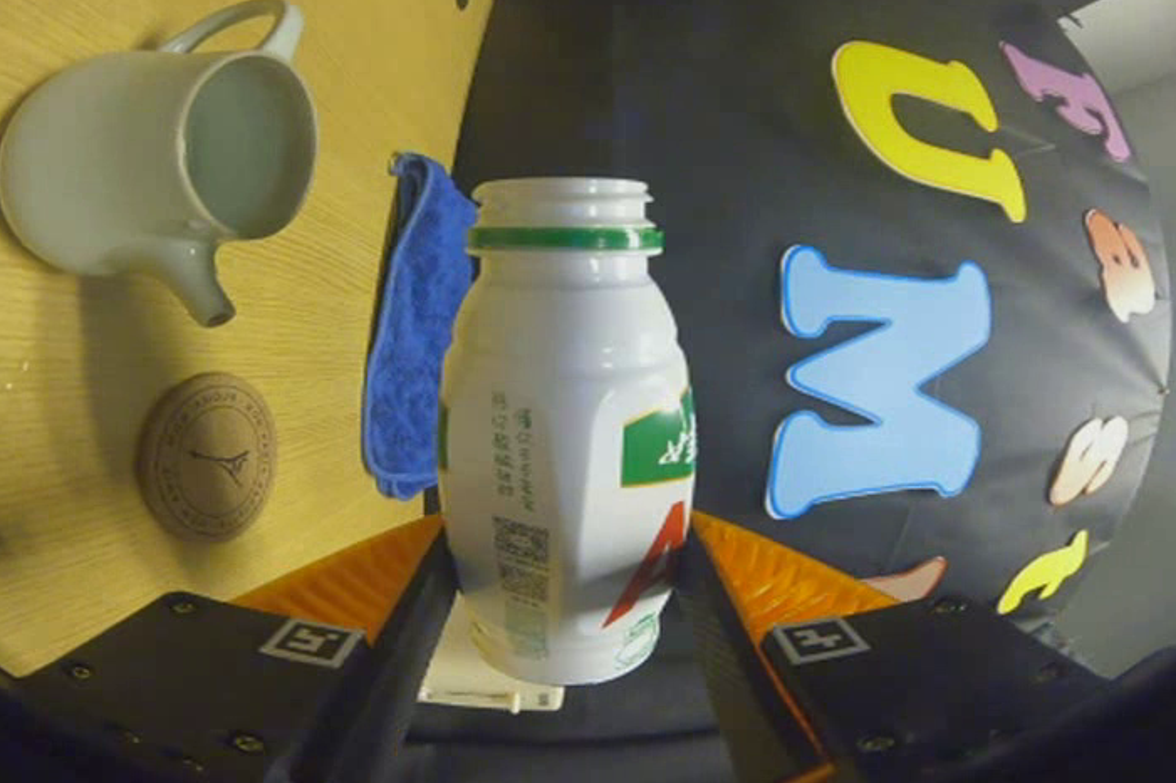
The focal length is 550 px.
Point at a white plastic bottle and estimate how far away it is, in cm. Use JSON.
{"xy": [569, 445], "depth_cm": 10.0}
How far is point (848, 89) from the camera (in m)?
0.526
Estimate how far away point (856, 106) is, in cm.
52.7
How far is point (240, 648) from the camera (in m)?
0.066
